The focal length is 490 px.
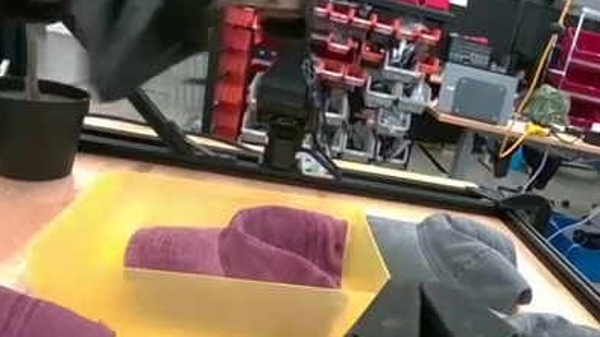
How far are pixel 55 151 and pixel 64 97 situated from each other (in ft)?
0.254

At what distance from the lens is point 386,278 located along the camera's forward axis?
1.262 ft

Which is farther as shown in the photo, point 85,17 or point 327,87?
point 327,87

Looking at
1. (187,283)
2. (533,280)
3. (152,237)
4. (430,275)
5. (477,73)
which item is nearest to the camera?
(187,283)

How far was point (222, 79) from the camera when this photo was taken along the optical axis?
2.582 metres

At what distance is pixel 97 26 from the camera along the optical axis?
0.260 metres

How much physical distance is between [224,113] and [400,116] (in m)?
0.934

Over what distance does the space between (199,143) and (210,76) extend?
6.075ft

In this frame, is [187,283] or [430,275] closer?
[187,283]

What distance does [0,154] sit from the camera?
1.965ft

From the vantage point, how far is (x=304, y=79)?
697 millimetres

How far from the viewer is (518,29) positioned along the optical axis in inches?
144.23

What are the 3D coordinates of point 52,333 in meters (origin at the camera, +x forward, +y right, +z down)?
(0.298, -0.142, 0.096)

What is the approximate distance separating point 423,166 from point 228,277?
10.128 feet

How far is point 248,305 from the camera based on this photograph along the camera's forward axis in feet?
1.159

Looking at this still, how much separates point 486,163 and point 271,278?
3.321 m

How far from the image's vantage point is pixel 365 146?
231.2 centimetres

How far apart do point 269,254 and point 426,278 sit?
0.619 feet

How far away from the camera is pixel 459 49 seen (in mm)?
3457

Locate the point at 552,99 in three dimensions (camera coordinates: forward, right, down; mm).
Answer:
(2772, 1497, -416)

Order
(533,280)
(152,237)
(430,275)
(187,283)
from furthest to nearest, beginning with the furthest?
(533,280) → (430,275) → (152,237) → (187,283)

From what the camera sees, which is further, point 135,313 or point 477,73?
point 477,73

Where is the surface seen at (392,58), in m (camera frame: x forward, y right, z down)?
(2.167, 0.413, -0.484)
